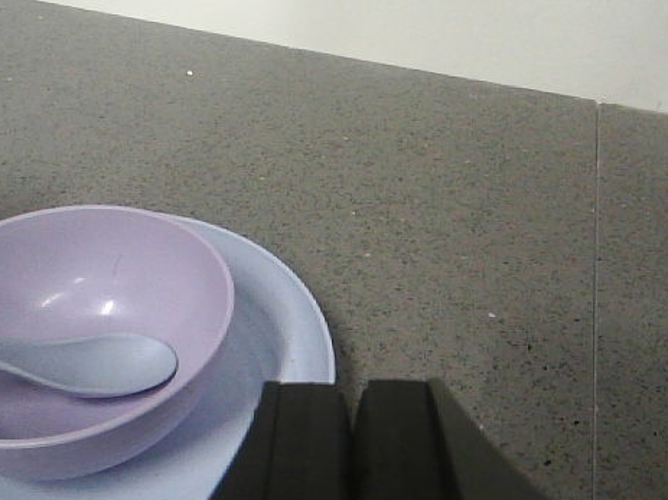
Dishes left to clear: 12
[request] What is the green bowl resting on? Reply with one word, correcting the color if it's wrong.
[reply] Lavender
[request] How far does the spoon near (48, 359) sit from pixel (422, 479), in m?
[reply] About 0.255 m apart.
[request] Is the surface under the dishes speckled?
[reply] Yes, it is.
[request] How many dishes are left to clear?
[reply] There are 12 dishes left to clear.
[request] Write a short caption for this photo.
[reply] A robot gripper reaches over a speckled surface beside a stack of pastel dishes.
